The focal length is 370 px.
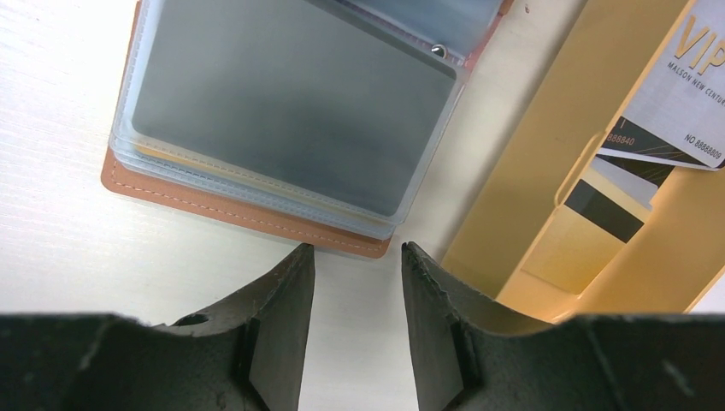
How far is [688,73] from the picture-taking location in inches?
5.26

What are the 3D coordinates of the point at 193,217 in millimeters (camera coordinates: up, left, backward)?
(-4, 62, -137)

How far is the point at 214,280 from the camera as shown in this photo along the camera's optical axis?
0.15m

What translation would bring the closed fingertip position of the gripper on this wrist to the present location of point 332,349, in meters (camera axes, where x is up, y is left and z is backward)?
(-0.054, 0.012, -0.032)

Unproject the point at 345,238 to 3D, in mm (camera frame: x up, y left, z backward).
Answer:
(-12, 6, -142)

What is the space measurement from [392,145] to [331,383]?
0.14 metres

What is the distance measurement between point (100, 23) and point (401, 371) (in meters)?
0.20

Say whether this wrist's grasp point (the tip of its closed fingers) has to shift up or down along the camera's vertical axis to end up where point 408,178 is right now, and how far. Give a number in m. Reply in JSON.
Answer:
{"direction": "up", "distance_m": 0.027}

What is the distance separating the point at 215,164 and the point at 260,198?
18mm

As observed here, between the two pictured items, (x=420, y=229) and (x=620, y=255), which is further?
(x=620, y=255)

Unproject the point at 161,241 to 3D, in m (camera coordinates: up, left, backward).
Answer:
(-0.013, 0.075, -0.138)

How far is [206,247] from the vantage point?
0.469ft

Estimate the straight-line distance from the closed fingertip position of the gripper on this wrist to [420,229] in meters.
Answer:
0.03

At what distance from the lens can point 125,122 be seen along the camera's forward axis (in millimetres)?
101

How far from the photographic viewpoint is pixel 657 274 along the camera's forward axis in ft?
0.56

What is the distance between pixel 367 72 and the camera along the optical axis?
4.38 inches

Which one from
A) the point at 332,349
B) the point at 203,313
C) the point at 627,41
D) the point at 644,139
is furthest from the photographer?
the point at 332,349

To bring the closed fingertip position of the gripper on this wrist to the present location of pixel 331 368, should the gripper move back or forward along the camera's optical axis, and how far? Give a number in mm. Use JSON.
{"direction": "forward", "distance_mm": 38}

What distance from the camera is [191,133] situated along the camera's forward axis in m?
0.11

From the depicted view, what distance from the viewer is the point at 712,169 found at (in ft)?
0.52

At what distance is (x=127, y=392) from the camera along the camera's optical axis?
1.39 inches

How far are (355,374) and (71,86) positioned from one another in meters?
0.17

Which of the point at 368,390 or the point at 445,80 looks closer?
the point at 445,80

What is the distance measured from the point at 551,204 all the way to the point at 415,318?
0.06m

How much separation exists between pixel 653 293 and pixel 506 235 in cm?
9.7

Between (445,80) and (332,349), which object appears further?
(332,349)

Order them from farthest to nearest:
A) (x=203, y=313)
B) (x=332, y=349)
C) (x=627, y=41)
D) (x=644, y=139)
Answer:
(x=332, y=349) > (x=644, y=139) > (x=627, y=41) > (x=203, y=313)
